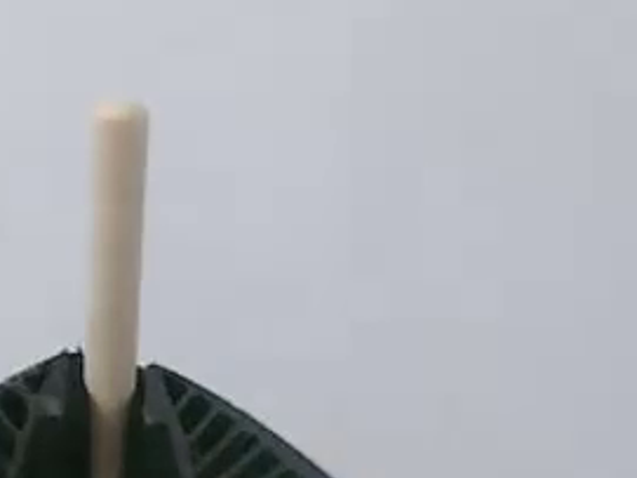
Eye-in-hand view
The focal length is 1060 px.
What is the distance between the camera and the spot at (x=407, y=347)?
44.6 cm.
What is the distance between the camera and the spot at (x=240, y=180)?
46.5 cm.
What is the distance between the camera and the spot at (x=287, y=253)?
46.1 cm.
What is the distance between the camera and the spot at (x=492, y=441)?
43.8 cm.
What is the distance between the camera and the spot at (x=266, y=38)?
45.2 cm.
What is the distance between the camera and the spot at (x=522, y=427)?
43.3 cm.
